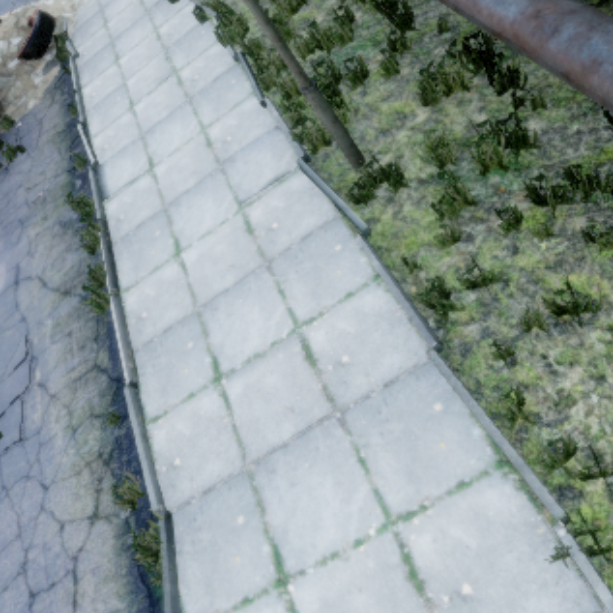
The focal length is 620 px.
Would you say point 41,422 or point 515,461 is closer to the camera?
point 515,461

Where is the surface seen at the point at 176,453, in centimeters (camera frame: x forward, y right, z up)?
(654, -138, -146)

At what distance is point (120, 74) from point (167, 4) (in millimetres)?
1941

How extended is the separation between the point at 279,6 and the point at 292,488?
695 cm

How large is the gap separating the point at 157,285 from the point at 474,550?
4542 mm

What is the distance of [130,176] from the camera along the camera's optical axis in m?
9.24

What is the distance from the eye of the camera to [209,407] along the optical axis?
6.62 m

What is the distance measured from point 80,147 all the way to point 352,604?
27.9 ft

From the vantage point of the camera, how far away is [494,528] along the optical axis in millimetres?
5088

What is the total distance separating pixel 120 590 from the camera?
6126 mm

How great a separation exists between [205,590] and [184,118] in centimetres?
654

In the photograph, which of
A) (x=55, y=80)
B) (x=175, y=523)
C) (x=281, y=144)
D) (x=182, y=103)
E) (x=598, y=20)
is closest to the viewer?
(x=598, y=20)

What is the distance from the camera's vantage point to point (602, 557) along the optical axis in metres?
4.77

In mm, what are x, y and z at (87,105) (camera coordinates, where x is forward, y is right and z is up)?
(11186, -4304, 3943)

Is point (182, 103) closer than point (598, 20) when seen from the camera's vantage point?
No

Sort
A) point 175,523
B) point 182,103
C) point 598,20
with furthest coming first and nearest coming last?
point 182,103, point 175,523, point 598,20

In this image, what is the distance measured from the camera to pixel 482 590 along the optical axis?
4.96 m

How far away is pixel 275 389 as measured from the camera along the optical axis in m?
6.35

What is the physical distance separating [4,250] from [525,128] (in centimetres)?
828

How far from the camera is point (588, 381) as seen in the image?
5247mm

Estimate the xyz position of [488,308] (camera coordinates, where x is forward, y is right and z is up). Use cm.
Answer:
(582, 149, 5)

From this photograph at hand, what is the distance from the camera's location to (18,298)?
913 centimetres

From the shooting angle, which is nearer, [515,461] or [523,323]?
[515,461]
